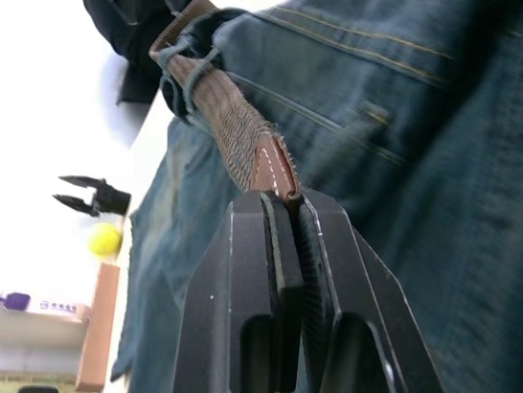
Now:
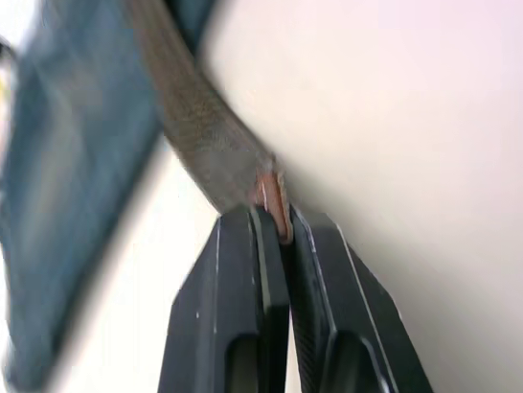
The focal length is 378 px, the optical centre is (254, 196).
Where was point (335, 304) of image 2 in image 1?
on the gripper
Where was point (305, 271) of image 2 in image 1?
on the gripper
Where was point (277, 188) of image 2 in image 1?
on the gripper
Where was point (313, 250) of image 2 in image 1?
on the gripper
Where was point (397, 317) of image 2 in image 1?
on the gripper
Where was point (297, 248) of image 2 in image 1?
on the gripper
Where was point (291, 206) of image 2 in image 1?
on the gripper
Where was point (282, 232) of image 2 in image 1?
on the gripper
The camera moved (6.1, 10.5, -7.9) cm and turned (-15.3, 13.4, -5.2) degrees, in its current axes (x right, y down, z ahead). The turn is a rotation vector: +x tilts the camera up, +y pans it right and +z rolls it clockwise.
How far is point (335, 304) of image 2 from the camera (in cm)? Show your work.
Same point in image 1: it moves with the camera, so can't triangulate
Depth: about 6.0 cm
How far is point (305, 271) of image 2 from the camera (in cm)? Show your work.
Same point in image 1: it moves with the camera, so can't triangulate
Depth: about 6.9 cm
